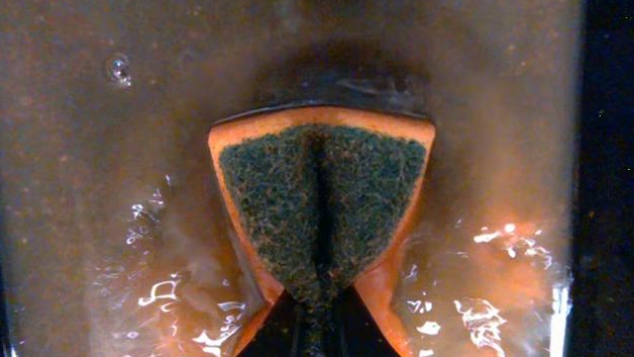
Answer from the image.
Please verify whether the lens is less than 10 centimetres from pixel <274, 155>.
Answer: Yes
How far off is pixel <176, 271> from whoever took this picture? [cm]
Answer: 9.9 centimetres
Report the point-to-point distance between pixel <274, 155> and pixel <539, 323>. [cm]
Answer: 9.8 centimetres
Report the depth value at pixel <539, 323>. [cm]
Answer: 10.1 centimetres
Estimate how far from the lens pixel <103, 278> is. [cm]
Answer: 9.9 centimetres
Tell me the distance from the viewpoint to pixel <247, 182>. [cm]
Answer: 7.5 centimetres
Estimate how far from the lens pixel <62, 90> is. [cm]
Answer: 9.2 centimetres
